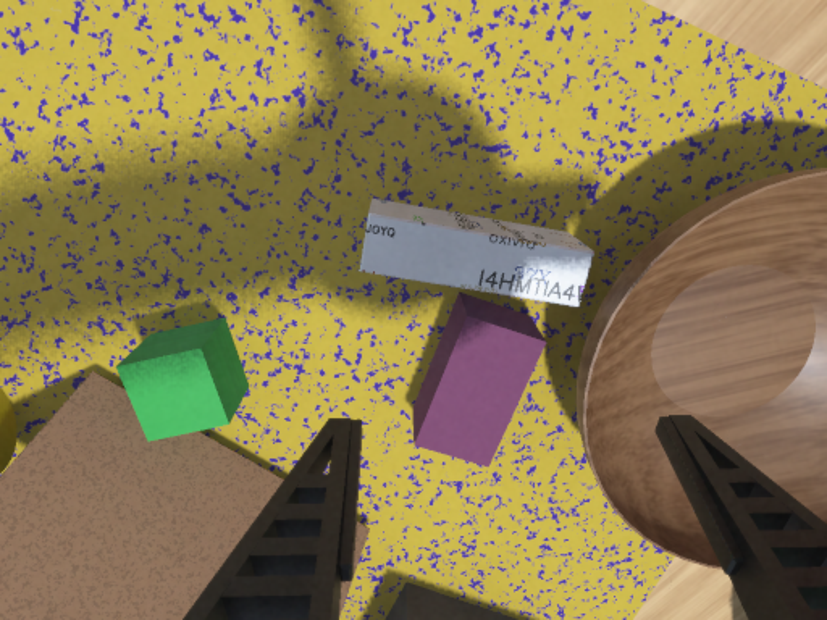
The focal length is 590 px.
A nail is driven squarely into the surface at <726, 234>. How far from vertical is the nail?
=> 30 degrees
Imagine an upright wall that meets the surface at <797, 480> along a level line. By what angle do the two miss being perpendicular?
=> 41 degrees
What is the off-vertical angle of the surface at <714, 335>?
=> 90 degrees
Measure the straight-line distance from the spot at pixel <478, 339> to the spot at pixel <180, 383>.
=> 11.5 centimeters
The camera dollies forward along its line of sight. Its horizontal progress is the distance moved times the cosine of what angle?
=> 71 degrees
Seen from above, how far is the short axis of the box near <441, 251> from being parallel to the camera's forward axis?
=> 10 degrees
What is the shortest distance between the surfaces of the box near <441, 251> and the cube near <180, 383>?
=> 6.7 centimeters
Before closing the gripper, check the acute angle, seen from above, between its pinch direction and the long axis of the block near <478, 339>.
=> 71 degrees
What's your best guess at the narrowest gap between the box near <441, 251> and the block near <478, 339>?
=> 1.2 centimeters
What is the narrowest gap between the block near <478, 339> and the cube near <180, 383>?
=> 7.4 centimeters
